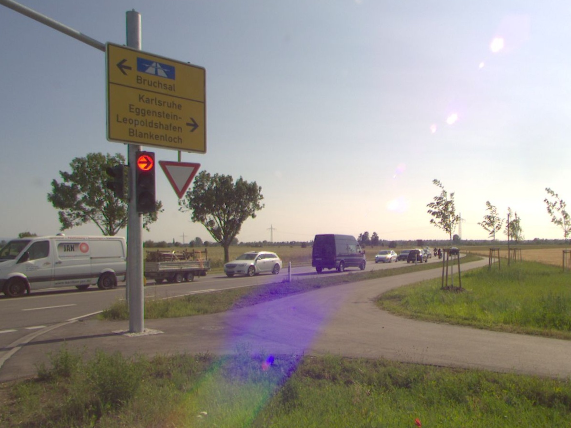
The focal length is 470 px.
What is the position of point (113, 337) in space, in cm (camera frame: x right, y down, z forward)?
(-316, 220, 891)

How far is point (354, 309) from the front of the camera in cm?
1406

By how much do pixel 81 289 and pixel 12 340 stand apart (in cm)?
1296

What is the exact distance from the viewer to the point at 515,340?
906 centimetres

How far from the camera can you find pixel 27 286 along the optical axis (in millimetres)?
18862

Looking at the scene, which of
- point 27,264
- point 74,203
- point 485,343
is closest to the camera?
point 485,343

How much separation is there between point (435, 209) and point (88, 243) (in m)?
15.2

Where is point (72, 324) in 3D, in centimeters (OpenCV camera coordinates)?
(-449, 227, 1035)

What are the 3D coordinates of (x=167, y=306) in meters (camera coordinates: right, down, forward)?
(-3.02, 2.32, 12.40)

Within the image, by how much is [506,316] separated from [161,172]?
9.05m

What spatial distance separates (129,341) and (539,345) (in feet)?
25.3

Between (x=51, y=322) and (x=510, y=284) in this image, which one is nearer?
(x=51, y=322)

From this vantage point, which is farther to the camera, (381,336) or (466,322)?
(466,322)

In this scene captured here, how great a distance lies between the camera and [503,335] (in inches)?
383

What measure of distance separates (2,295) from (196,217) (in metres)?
33.8

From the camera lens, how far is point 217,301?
1533cm

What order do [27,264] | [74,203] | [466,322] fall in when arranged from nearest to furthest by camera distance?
[466,322] < [27,264] < [74,203]

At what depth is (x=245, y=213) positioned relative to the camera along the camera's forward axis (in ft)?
162

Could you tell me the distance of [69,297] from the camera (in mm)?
17178

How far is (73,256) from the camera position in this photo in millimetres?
20140

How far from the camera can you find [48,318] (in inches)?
454

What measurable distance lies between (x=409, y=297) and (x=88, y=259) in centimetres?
1335

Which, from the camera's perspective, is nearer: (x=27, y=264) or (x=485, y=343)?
(x=485, y=343)
